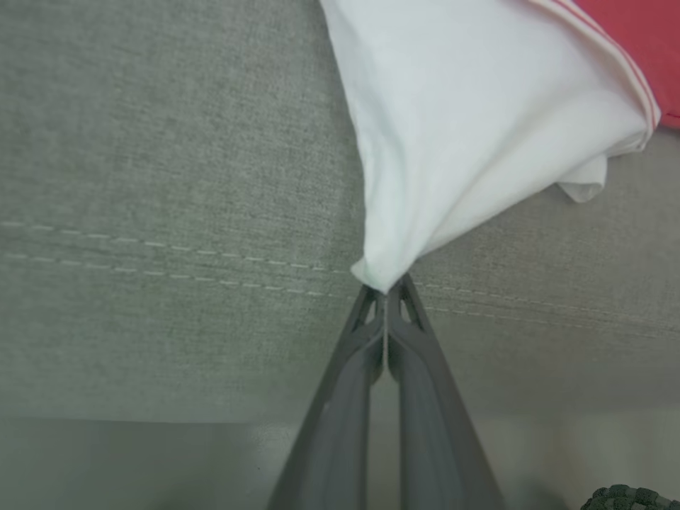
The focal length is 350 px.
depth to the garment located at [481, 121] (mm) = 107
depth to the surface at [658, 176] (mm) = 150
depth to the surface at [610, 389] (mm) = 155
depth to the surface at [212, 282] (mm) = 110
depth to the surface at [175, 145] (mm) = 103
depth to the surface at [472, 310] (mm) = 127
the surface at [253, 346] depth value (mm) = 119
